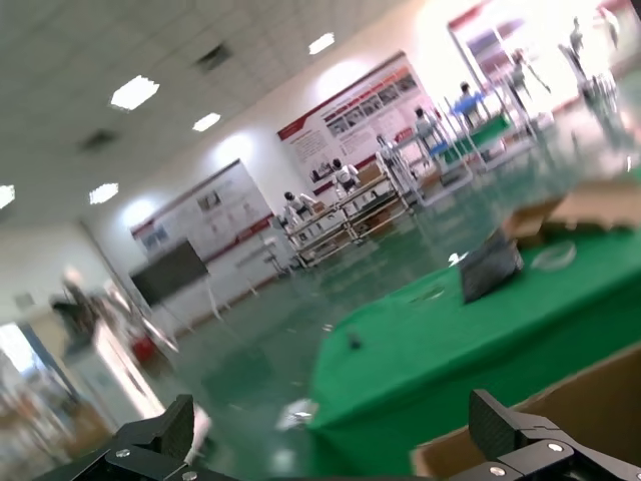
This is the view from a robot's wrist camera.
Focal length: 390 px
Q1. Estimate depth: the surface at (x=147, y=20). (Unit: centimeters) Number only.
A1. 419.3

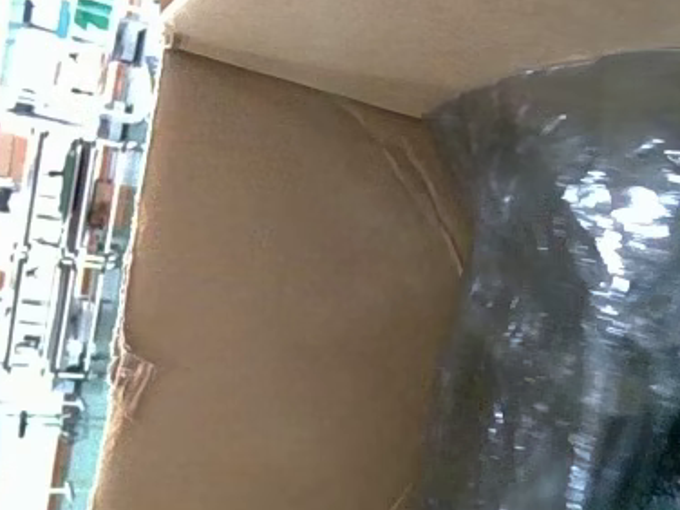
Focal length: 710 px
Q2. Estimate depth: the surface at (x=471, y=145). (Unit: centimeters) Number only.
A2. 23.1

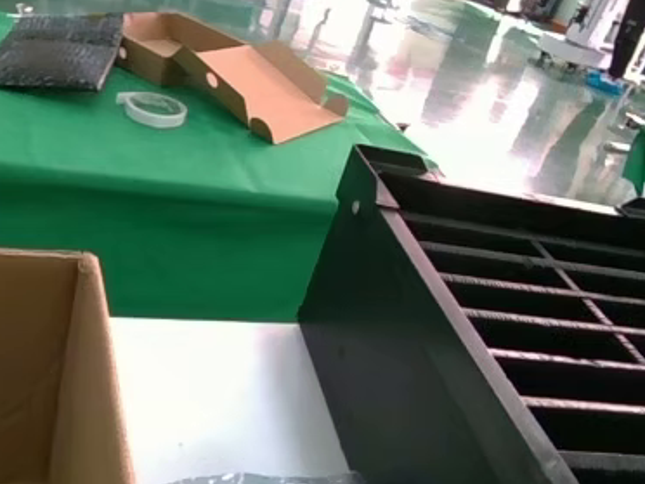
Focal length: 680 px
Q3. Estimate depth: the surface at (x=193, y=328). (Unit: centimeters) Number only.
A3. 53.7

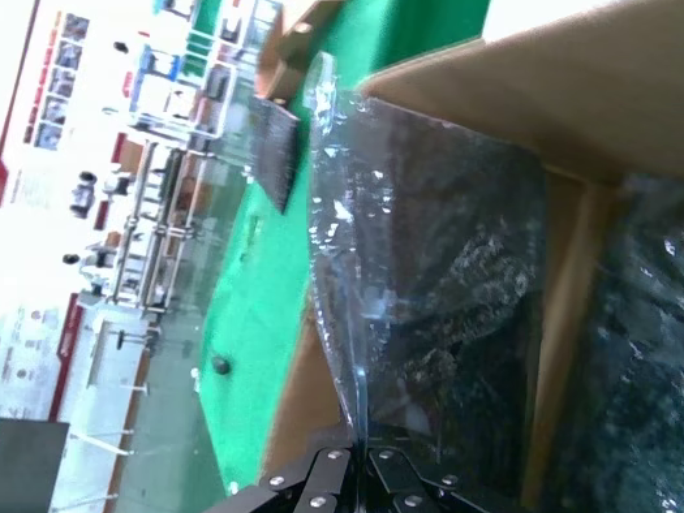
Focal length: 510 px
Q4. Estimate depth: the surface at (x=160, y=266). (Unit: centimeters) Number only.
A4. 702.9

